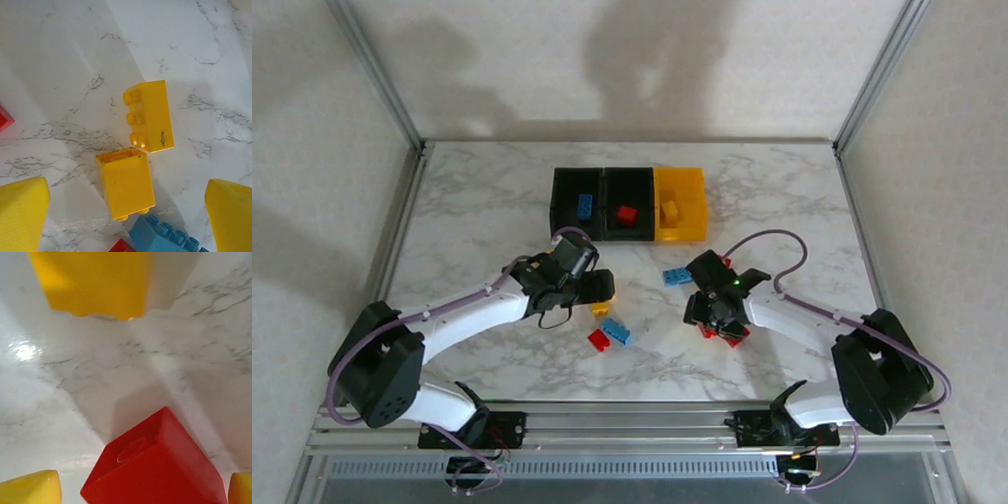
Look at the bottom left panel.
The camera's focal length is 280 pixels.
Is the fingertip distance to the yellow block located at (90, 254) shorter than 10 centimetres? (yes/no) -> yes
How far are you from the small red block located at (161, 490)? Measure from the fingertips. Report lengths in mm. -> roughly 8 millimetres
